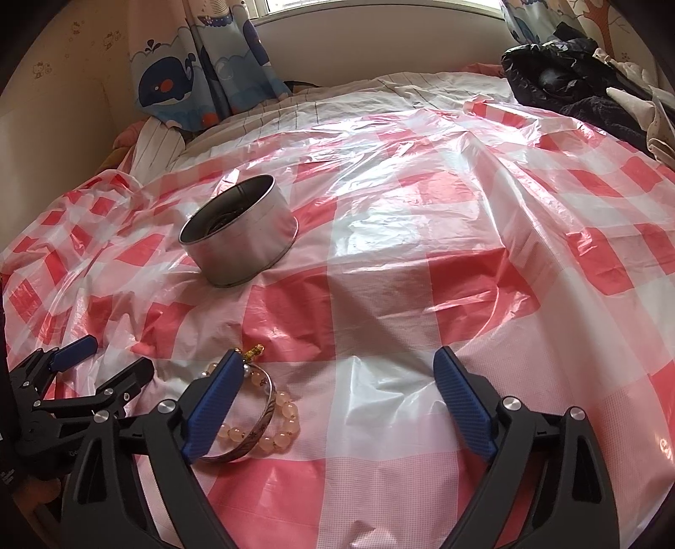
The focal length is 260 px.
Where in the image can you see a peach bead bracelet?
[279, 416]

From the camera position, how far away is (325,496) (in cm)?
7.7

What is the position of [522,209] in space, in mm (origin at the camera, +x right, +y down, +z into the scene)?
(105, -42, 117)

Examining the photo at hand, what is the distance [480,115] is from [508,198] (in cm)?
39.7

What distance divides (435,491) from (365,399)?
53 mm

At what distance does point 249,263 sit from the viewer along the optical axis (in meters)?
0.19

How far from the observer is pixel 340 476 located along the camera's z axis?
8.4cm

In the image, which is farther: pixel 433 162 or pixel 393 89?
pixel 393 89

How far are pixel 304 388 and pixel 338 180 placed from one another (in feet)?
0.68

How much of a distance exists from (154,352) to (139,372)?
0.03 metres

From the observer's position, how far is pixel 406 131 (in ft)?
1.17

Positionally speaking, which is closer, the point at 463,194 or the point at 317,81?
the point at 463,194

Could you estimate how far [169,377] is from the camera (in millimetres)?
137

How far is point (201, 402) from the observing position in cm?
7.3

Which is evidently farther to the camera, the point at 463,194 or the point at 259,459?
the point at 463,194

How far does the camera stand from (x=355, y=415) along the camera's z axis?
10.4 centimetres

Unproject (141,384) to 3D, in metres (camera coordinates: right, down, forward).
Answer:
(-0.133, 0.067, 0.127)

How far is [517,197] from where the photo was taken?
127 millimetres
